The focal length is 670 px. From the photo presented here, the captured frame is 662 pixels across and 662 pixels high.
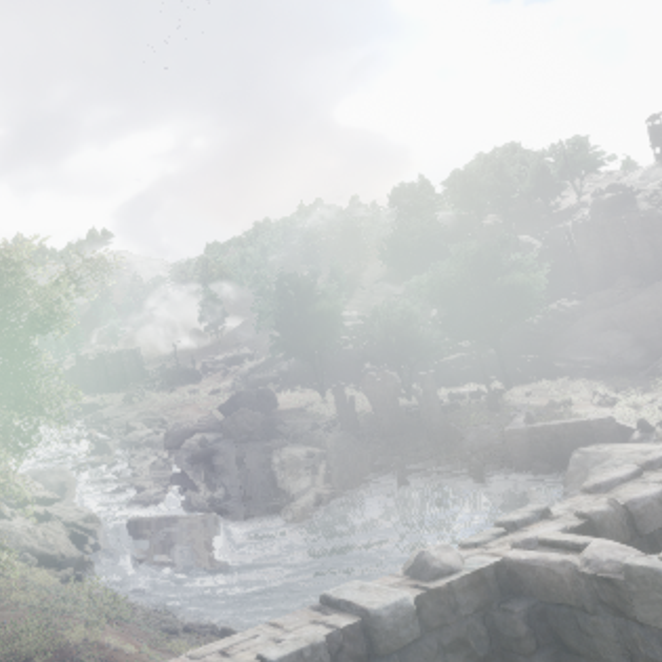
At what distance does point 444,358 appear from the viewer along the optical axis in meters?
71.9

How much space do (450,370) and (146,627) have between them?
1894 inches

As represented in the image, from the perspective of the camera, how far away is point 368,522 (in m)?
44.0

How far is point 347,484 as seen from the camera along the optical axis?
49.3 meters

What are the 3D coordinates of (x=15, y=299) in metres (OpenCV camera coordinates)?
(-9.02, -0.86, 18.12)

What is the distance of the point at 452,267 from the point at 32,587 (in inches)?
1839

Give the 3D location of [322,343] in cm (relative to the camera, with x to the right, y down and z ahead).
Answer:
(-135, 95, 7041)

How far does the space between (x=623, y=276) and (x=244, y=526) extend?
43.3m

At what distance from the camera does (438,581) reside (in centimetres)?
687

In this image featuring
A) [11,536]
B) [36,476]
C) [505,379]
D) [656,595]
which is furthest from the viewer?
[505,379]

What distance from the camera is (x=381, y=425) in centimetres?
5246

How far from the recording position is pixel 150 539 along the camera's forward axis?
40.6 meters

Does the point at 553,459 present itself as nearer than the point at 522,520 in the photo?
No

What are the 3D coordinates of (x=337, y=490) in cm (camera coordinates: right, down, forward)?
(-5, 1058, 4912)

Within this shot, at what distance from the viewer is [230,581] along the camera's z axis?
3690 centimetres

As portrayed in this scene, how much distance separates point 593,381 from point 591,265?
15041mm

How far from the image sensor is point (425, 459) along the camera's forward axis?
48.3m

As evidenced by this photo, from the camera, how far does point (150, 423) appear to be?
7355cm

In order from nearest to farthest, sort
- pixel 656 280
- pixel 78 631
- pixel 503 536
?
pixel 503 536
pixel 78 631
pixel 656 280

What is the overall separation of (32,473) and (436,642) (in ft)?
171

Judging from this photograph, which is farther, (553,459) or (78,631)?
(553,459)

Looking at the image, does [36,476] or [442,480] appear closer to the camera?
[442,480]

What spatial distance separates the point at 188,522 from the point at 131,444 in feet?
86.1
